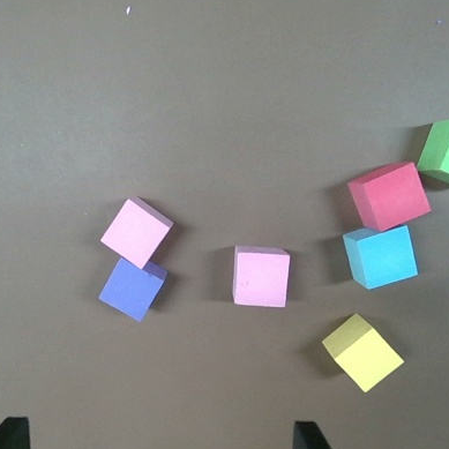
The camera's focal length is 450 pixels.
- Coming at the pale pink block at 262,267 from the side opposite the light blue block at 380,255: is that the left or right in the camera image?
Options: right | left
- left
- Suppose the pale pink block at 262,267 and the light blue block at 380,255 switched positions. On which side of the pale pink block at 262,267 would the light blue block at 380,255 then be, left or right?
Options: right | left
- left
